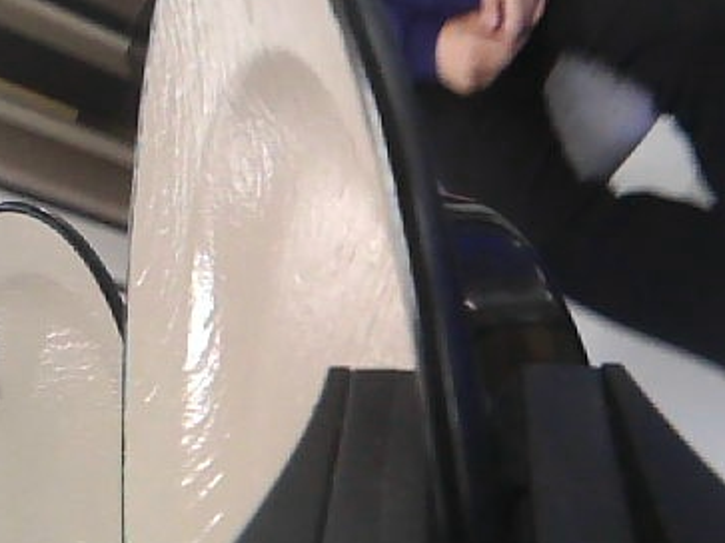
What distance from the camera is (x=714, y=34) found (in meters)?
0.974

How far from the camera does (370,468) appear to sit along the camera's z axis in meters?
0.098

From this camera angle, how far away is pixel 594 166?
1086mm

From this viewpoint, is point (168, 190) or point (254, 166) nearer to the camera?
point (254, 166)

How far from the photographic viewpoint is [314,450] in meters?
0.101

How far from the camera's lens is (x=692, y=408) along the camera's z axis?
4.939ft

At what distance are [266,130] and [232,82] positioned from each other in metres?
0.014

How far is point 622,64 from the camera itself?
986 millimetres

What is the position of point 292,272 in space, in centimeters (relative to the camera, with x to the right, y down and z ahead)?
(-1.4, 0.0, 20.6)

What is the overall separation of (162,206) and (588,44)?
83.4 centimetres

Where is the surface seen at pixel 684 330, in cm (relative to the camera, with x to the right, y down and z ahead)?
(34.3, 6.5, 103.6)

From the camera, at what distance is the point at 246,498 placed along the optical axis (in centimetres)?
22.2

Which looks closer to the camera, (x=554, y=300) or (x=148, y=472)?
(x=554, y=300)

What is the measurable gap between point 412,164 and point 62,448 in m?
0.364

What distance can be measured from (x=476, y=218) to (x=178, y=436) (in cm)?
13.2

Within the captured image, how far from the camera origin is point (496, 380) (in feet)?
0.373

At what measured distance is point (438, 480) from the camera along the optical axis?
0.091 m

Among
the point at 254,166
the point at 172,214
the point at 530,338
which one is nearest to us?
the point at 530,338

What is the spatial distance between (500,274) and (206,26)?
0.358ft

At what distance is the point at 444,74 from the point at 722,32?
29.9 cm

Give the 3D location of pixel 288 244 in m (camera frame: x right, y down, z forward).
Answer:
(-0.015, -0.006, 0.206)

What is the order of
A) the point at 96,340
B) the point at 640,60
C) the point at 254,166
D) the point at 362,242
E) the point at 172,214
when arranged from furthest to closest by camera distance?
1. the point at 640,60
2. the point at 96,340
3. the point at 172,214
4. the point at 254,166
5. the point at 362,242

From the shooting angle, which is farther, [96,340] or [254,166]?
[96,340]
